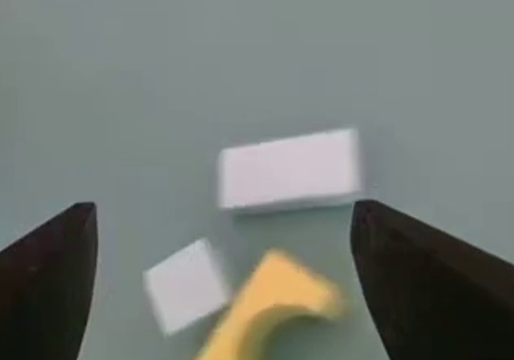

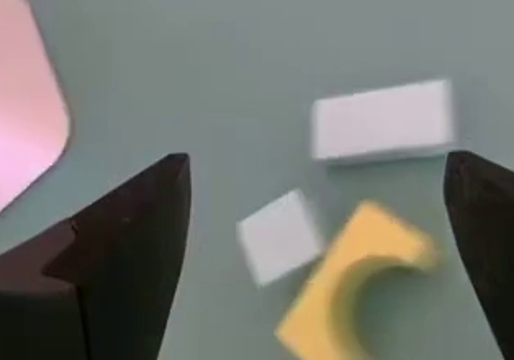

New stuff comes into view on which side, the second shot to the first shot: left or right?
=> Right.
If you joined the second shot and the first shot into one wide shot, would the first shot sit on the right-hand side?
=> Yes.
